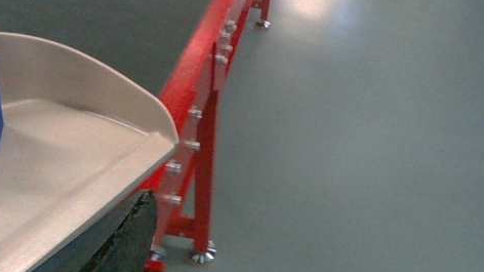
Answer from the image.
The TCP must translate sideways to align with the tray seen at (87,133), by 6.7 in left.
In the pointing direction, the distance still to close between the jaws and the tray seen at (87,133) is 7.2 in.
